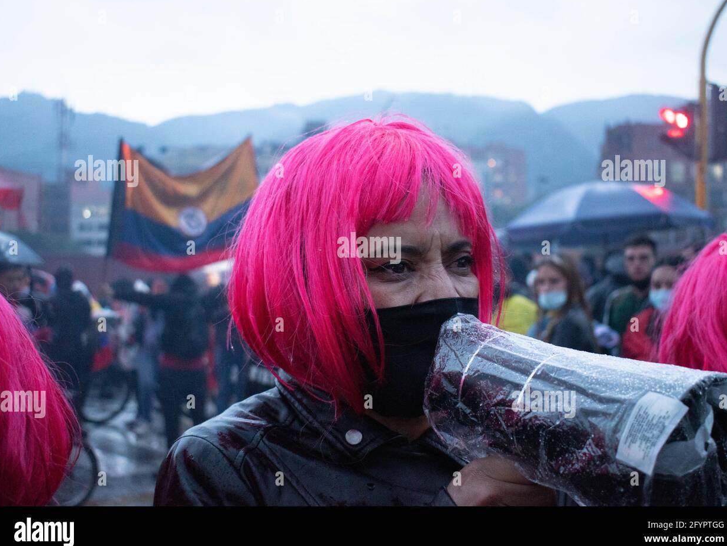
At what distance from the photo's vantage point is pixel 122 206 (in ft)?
16.6

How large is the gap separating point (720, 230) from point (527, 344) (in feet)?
18.6

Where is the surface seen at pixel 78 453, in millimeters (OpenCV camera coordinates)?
(-678, 429, 1517)

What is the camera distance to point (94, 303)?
20.1ft

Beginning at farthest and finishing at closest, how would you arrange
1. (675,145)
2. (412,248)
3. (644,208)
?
(644,208) > (675,145) > (412,248)

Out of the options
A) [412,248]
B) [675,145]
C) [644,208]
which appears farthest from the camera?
[644,208]

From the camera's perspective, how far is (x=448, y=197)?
1301 mm

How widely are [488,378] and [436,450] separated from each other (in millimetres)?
392

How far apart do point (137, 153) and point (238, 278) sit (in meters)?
4.28

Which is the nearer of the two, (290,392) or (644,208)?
(290,392)

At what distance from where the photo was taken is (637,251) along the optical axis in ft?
15.8

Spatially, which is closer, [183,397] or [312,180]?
[312,180]

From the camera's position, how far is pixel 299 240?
1262 mm

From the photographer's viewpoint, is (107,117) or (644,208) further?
(644,208)

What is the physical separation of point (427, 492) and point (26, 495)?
0.82 m

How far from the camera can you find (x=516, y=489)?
1068mm

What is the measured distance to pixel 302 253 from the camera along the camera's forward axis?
4.15 feet

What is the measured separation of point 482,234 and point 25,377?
101 cm

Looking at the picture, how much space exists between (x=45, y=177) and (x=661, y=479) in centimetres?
581

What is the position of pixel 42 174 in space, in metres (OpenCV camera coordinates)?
(-2.77, -0.84, 5.51)

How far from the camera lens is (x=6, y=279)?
13.6 feet

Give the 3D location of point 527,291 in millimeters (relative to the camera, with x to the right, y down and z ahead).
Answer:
(1892, 215, 7315)

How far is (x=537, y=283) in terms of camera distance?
4403 millimetres
